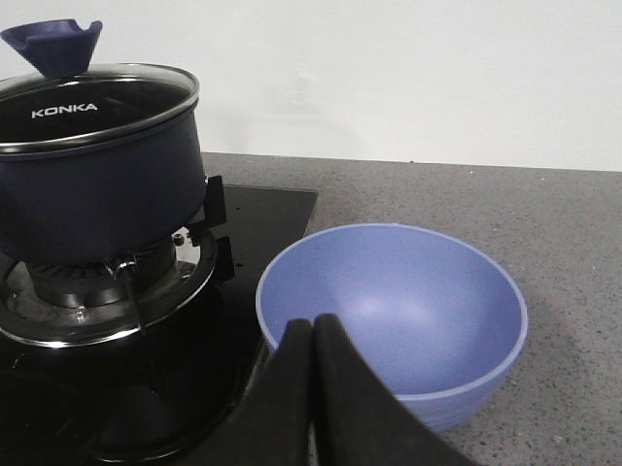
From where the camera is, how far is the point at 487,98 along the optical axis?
55.2 cm

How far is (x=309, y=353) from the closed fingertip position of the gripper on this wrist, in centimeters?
2.4

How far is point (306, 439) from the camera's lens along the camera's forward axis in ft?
0.223

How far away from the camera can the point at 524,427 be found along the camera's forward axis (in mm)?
277

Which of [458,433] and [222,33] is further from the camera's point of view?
[222,33]

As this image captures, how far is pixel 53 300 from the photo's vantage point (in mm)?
355

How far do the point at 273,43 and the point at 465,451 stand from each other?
1.498 feet

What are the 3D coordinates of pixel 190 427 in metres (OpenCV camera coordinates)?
(-0.072, 0.119, 0.278)

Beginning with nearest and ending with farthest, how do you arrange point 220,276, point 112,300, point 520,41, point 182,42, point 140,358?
point 140,358, point 112,300, point 220,276, point 520,41, point 182,42

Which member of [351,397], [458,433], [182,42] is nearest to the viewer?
[351,397]

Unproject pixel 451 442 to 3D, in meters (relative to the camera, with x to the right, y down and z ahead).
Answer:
(0.077, 0.124, 0.271)

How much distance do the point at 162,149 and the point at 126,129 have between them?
0.099 ft

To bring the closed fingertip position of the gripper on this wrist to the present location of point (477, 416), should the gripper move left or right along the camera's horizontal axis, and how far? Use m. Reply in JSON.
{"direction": "right", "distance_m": 0.096}

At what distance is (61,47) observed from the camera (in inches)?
12.37

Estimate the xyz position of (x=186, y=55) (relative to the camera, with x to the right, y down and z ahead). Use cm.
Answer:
(-15.3, -19.9, 56.9)

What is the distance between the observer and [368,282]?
0.346m

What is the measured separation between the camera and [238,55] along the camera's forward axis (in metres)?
0.562

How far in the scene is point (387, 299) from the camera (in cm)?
34.7

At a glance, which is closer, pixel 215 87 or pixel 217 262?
pixel 217 262

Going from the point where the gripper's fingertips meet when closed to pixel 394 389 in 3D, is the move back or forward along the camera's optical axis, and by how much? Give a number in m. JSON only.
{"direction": "forward", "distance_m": 0.176}

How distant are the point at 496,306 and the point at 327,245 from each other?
0.114 metres

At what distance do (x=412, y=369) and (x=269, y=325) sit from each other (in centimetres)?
10.4

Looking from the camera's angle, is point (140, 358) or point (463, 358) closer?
point (463, 358)

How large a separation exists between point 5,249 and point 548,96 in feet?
1.785

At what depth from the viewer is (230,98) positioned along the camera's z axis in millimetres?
591

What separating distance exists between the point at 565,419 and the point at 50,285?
1.156ft

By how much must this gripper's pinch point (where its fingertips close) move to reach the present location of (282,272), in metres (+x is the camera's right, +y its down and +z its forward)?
(-0.021, -0.001, 0.183)
